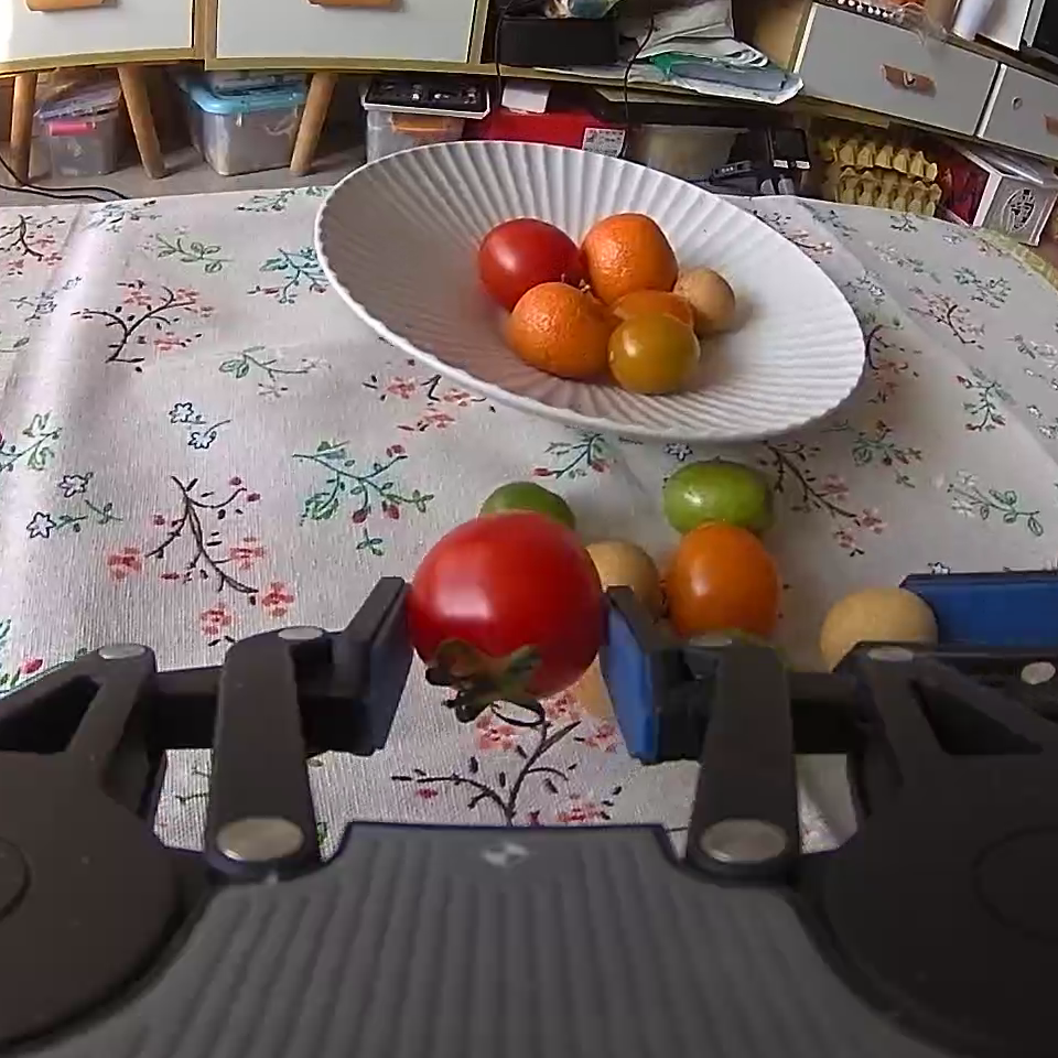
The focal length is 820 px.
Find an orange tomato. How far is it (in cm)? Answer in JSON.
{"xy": [722, 585], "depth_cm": 20.9}
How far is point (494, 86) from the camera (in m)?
1.174
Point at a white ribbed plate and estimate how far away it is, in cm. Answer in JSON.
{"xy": [403, 227], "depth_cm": 31.8}
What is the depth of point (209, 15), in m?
0.961
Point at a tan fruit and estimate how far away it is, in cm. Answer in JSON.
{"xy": [703, 288], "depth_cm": 30.9}
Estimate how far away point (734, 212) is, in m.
0.366
